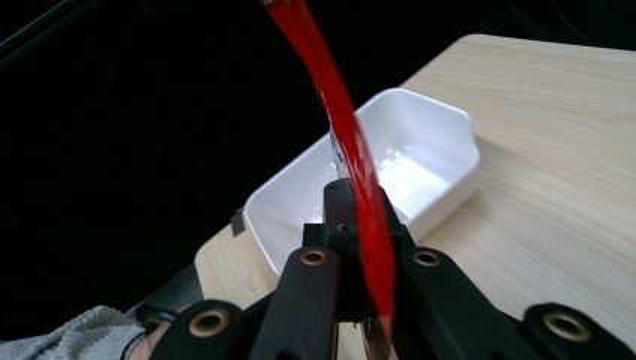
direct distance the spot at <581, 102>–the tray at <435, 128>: 6.6 inches.
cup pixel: Not in the image.
